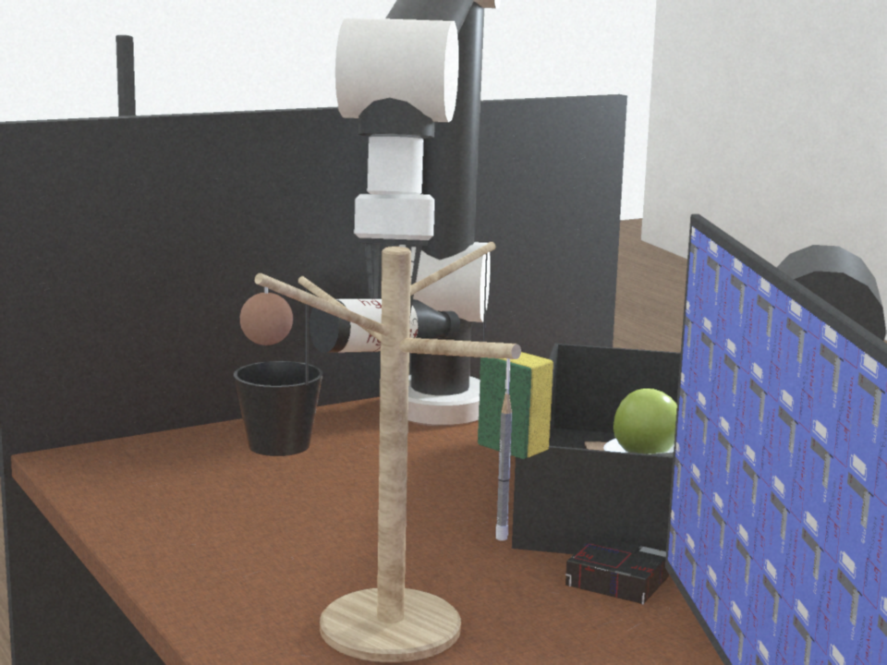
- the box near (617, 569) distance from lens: 1.5m.
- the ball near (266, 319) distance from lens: 1.2m.
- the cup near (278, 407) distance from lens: 1.4m.
